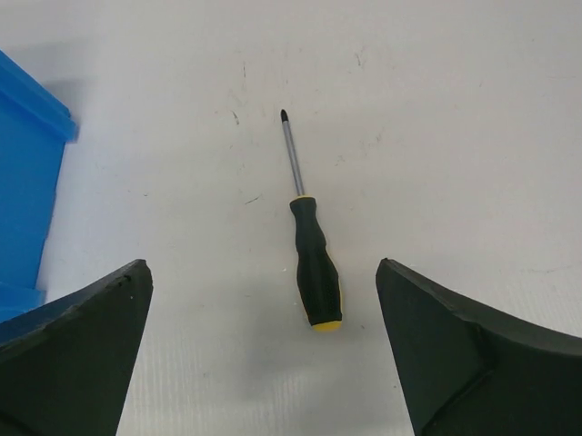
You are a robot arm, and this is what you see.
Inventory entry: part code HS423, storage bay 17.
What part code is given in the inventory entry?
HS423
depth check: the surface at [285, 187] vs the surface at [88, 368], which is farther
The surface at [285, 187].
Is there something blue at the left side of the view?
Yes, part of a blue object.
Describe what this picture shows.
A screwdriver with a black and yellow handle lies on a scuffed pale surface between two dark gripper fingers, with part of a blue object at the left edge.
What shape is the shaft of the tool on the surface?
It is a thin, straight rod.
